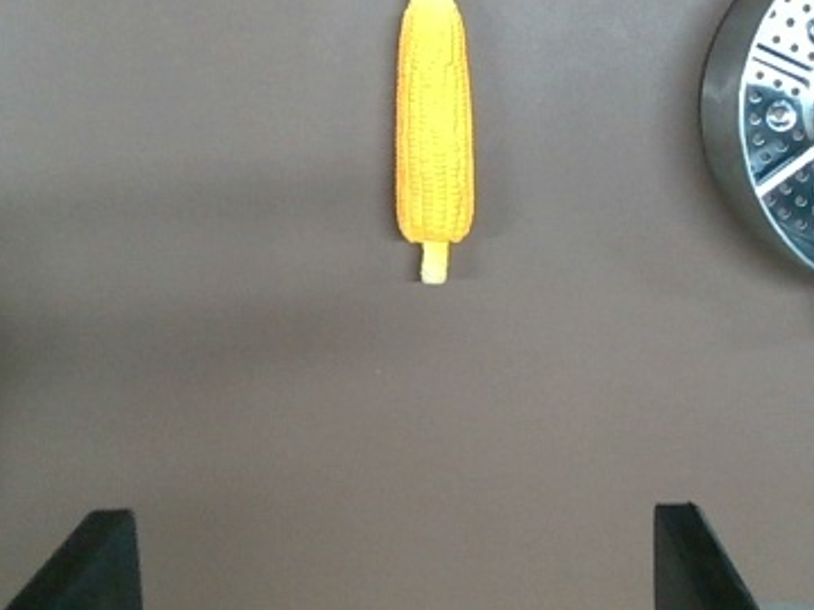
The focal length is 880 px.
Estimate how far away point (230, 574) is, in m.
0.629
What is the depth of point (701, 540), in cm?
13.2
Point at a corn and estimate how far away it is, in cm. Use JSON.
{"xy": [434, 78], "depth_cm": 53.6}
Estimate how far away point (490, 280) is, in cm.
60.5
